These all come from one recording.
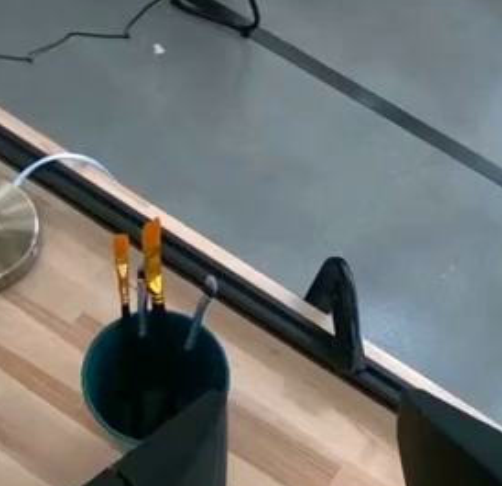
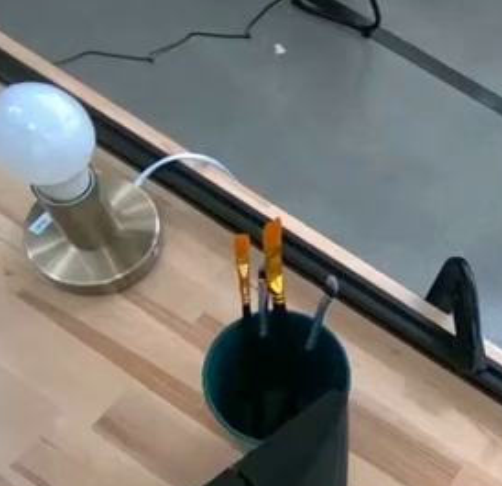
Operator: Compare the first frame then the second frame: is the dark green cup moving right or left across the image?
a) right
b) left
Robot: a)
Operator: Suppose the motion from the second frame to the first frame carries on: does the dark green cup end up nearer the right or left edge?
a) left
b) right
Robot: a)
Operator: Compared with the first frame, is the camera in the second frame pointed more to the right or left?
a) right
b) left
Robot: b)
